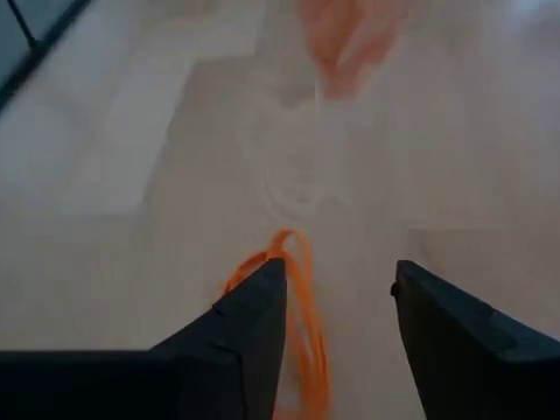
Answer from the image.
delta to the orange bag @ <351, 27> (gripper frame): 2.7 centimetres right, 8.5 centimetres up, 21.1 centimetres forward
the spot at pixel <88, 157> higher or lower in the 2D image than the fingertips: higher
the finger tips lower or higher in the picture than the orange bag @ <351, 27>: lower
